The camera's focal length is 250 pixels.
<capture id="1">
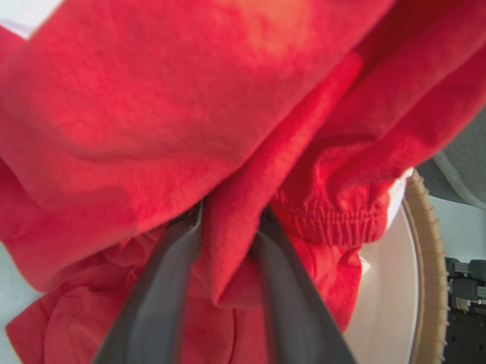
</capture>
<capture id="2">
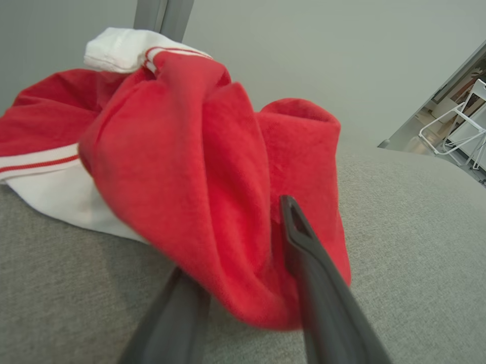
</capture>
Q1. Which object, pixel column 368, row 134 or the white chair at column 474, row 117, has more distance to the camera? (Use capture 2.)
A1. white chair at column 474, row 117

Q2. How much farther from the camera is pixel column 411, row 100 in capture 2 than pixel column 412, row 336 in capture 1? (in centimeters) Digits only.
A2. 76.5

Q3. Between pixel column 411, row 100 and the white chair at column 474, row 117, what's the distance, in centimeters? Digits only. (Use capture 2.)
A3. 255.9

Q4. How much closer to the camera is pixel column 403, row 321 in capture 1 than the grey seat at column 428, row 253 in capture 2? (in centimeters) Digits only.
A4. 13.3

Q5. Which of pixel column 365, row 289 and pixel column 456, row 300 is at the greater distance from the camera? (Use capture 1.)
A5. pixel column 456, row 300

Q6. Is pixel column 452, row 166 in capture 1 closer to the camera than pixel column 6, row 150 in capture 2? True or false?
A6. false

